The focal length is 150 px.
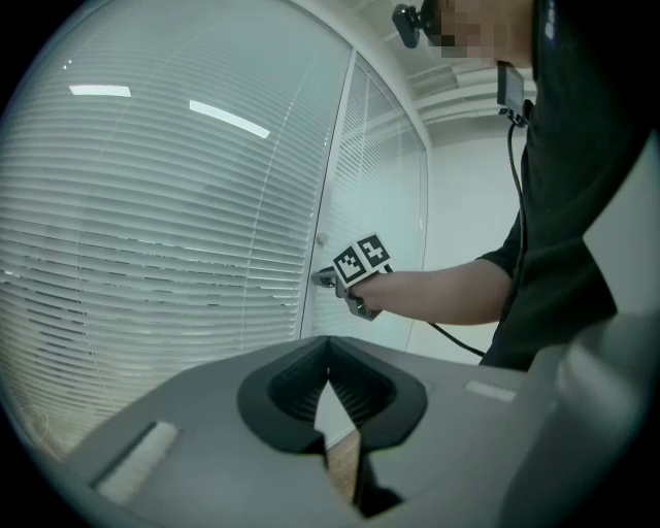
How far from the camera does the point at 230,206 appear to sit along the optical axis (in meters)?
0.270

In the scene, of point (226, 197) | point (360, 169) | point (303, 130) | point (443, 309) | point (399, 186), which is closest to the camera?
point (443, 309)

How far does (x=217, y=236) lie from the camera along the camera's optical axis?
26.1 cm

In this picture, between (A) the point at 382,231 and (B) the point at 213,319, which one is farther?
(A) the point at 382,231

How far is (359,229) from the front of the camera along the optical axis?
1.672 ft

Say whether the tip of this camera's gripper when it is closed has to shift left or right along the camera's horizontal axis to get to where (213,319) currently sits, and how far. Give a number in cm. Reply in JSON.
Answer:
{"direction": "left", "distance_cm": 24.5}

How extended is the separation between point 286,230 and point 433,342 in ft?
3.422

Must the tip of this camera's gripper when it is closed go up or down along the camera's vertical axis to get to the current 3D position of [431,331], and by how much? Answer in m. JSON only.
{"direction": "down", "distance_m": 0.377}

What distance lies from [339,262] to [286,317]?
0.687 feet

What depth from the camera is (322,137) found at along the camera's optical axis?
0.385 meters

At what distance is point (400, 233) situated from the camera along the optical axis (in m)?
0.698

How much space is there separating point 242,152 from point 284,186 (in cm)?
12.0

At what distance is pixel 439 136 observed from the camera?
942 millimetres

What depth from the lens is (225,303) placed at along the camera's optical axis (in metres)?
0.279

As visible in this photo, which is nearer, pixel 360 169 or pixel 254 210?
pixel 254 210

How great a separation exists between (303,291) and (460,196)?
1177 millimetres

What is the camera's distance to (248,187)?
28.7cm

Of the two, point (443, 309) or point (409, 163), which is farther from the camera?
point (409, 163)

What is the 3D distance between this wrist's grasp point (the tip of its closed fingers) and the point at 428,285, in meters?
0.174

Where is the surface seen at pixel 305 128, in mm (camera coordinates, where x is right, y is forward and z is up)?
(-68, 348, 371)

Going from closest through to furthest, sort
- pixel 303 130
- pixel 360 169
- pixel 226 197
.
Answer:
pixel 226 197, pixel 303 130, pixel 360 169

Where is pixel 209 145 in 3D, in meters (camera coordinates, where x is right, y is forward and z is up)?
(-0.239, 0.218, 0.232)

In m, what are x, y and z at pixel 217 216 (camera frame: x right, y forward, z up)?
(-0.219, 0.257, 0.091)

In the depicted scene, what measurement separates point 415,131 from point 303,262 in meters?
1.186

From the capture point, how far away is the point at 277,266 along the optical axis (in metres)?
0.350

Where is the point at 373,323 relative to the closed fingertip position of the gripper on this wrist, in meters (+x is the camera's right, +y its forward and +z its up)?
(0.171, 0.495, -0.197)

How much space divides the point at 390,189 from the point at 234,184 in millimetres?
599
